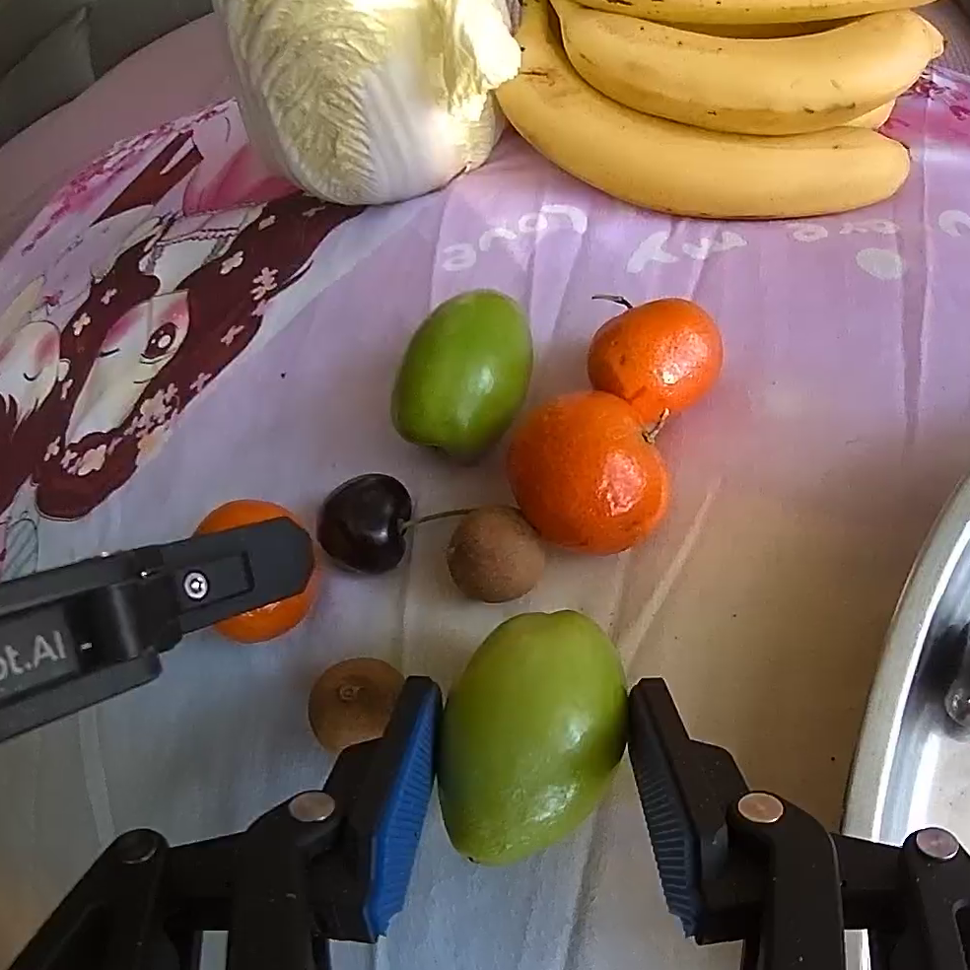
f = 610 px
Input: Considering the location of the cabbage at column 371, row 107, what displacement along the camera's left/right, up/down and forward/back would the green fruit at column 535, row 712 need to reach it? [cm]
Output: left 5.6 centimeters, up 18.0 centimeters, forward 6.1 centimeters
Input: in the photo, does the cabbage have to go down or up to get to the tangerine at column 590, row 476?
Output: down
Input: In comparison with the cabbage, is the tangerine positioned left or right in the photo?
Output: right
Input: Is the tangerine narrow enough for a parallel gripper with a 2 centimeters stroke? Reply YES or NO.
Output: NO
